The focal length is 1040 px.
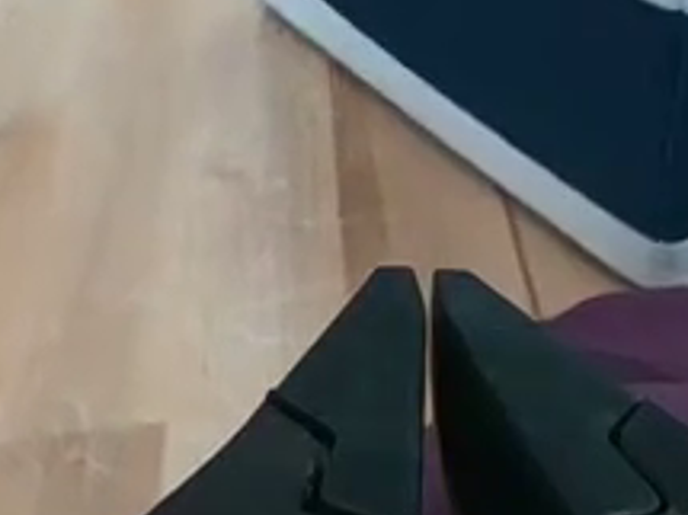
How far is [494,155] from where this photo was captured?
0.272 meters

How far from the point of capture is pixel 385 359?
3.29 inches

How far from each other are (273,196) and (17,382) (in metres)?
0.086

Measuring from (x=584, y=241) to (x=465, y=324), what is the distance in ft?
0.574

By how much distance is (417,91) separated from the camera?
293 millimetres

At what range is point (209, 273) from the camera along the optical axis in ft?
0.926

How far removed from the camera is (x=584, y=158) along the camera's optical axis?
23.4 cm

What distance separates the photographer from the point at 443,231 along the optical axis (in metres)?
0.280

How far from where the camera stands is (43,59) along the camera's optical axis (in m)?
0.371

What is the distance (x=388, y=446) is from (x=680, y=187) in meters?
0.160

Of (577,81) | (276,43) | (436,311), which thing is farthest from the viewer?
(276,43)

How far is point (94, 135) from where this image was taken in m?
0.334

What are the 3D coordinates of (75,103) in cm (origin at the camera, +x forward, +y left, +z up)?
(34.8, 9.0, 5.2)

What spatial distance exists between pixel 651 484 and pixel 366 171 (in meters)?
0.240

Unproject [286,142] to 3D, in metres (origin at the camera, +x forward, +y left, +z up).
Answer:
(0.318, 0.018, 0.036)

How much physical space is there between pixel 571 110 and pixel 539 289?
52 mm

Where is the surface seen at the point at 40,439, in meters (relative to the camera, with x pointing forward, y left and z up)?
(0.251, 0.071, -0.042)

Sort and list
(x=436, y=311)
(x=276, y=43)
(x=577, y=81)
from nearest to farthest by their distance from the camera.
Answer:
(x=436, y=311), (x=577, y=81), (x=276, y=43)

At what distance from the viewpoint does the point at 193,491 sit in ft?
0.217

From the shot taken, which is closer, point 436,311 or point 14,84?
point 436,311

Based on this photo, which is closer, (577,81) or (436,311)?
(436,311)

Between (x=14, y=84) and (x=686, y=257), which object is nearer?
(x=686, y=257)

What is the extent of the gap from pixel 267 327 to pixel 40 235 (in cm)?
8.2
